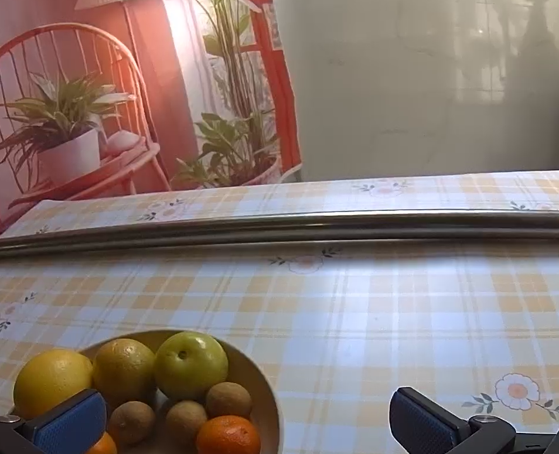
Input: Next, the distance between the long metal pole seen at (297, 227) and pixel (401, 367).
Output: Around 18.3 cm
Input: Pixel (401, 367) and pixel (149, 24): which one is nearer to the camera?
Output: Pixel (401, 367)
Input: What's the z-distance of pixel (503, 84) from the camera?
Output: Around 128.3 cm
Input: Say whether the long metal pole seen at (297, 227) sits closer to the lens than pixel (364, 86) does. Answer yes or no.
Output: Yes
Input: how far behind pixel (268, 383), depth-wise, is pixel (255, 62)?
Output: Around 92.2 cm
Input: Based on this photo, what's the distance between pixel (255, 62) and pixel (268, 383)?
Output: Around 107.6 cm
